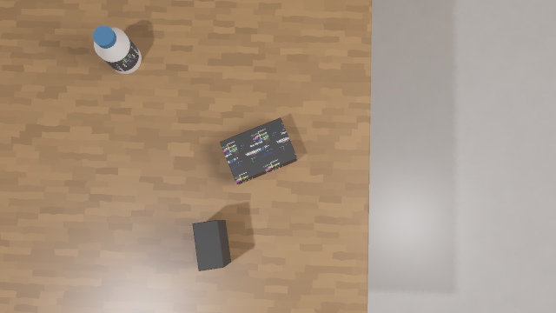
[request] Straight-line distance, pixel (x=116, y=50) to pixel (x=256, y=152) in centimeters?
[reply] about 25 cm
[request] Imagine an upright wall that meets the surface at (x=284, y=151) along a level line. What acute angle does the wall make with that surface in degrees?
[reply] about 90°
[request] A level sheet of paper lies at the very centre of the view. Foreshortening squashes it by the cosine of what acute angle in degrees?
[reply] about 7°
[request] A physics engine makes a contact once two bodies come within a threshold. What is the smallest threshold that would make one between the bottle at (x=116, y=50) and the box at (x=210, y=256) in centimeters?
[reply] about 27 cm
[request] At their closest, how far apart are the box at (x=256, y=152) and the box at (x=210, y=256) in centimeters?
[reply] about 6 cm
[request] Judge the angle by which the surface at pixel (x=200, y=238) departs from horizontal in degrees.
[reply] about 0°
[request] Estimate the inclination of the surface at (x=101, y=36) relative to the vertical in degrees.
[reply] about 90°
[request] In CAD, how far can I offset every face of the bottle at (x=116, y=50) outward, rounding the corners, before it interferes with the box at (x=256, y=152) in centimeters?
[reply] about 19 cm
